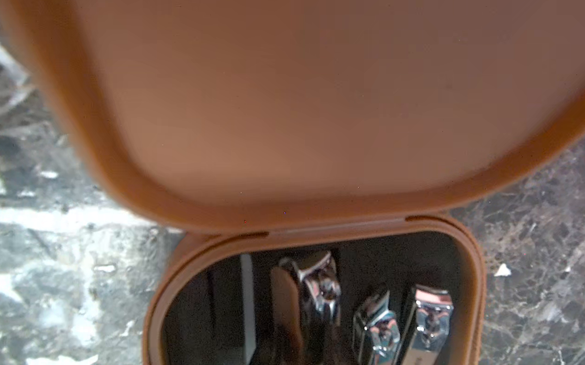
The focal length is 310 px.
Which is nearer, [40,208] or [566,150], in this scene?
[40,208]

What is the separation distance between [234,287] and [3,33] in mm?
85

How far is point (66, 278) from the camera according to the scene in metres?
0.096

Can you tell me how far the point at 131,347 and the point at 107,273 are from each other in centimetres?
2.6

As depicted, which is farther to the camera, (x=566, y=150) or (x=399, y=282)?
(x=566, y=150)

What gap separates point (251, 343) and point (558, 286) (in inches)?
5.77

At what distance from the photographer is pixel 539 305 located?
0.147 m

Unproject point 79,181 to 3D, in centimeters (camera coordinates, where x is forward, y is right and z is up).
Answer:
(8.9, -6.0, 0.1)

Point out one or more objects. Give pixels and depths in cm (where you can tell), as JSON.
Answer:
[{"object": "brown nail clipper", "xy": [318, 285], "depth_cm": 9.1}, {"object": "brown case", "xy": [472, 313]}]

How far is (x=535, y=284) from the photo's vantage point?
0.143 m

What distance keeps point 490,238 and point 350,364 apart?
88mm

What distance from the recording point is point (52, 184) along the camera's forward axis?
0.088m

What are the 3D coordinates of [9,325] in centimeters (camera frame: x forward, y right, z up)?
(9.6, -8.3, -3.9)

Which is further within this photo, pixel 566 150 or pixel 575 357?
pixel 575 357

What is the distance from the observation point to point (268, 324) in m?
0.100

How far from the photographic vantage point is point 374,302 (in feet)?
0.330

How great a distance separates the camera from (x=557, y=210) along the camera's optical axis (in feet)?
0.437

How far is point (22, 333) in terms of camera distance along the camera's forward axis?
97 mm
